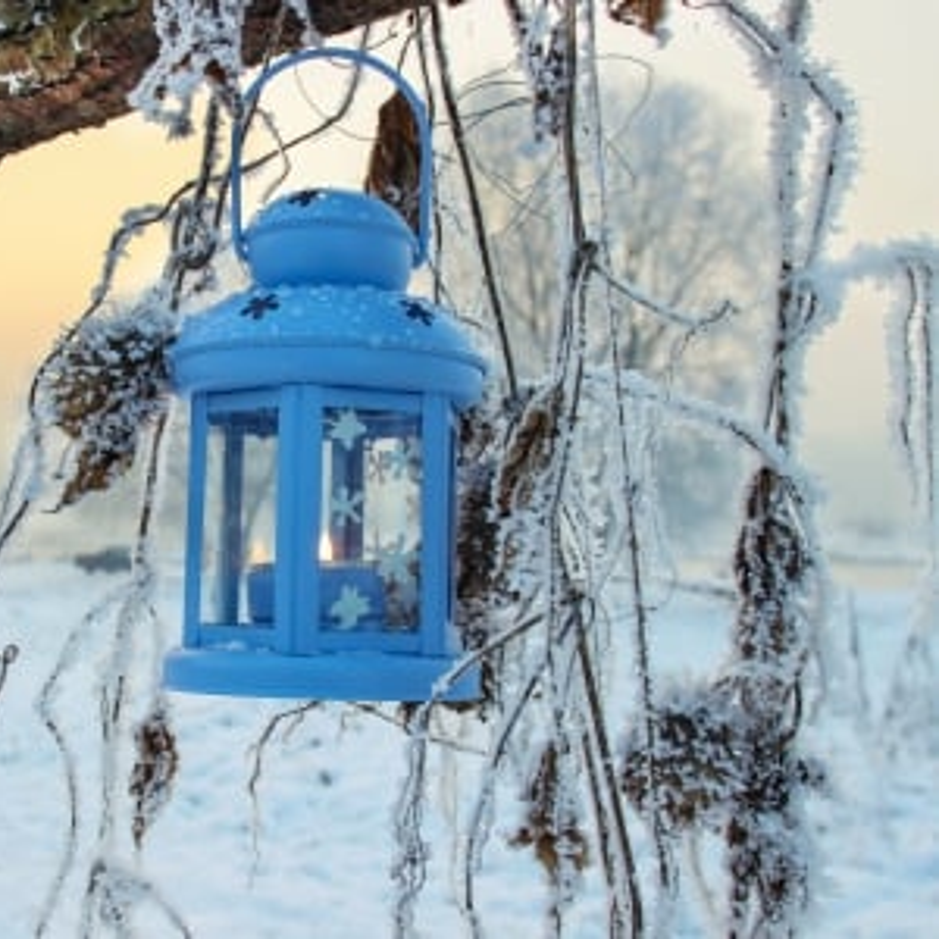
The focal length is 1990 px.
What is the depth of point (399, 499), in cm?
70.5
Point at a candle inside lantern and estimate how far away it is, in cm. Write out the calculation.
Location: (336, 593)
Opposite edges: (245, 590), (383, 596)
Size in pixels = √((383 - 245)² + (596 - 590)²) = 138 px
Physical size ≈ 4.8 cm
Distance from the camera = focal length · physical size / size in pixels = 1990 · 4.8 / 138 = 69.2 cm
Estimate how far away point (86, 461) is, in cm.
66.6
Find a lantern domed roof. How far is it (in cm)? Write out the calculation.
Location: (330, 311)
Opposite edges: (189, 317), (461, 323)
Size in pixels = √((461 - 189)² + (323 - 317)²) = 272 px
Physical size ≈ 9.2 cm
Distance from the camera = focal length · physical size / size in pixels = 1990 · 9.2 / 272 = 67.3 cm
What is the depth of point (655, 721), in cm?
61.0
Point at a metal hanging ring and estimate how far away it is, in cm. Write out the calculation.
Location: (358, 61)
Opposite edges: (233, 136), (430, 145)
Size in pixels = √((430 - 233)² + (145 - 136)²) = 197 px
Physical size ≈ 7.0 cm
Distance from the camera = focal length · physical size / size in pixels = 1990 · 7.0 / 197 = 70.7 cm
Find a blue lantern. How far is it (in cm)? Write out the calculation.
Location: (323, 458)
Opposite edges: (311, 696), (342, 51)
Size in pixels = √((342 - 311)² + (696 - 51)²) = 646 px
Physical size ≈ 22.1 cm
Distance from the camera = focal length · physical size / size in pixels = 1990 · 22.1 / 646 = 68.1 cm
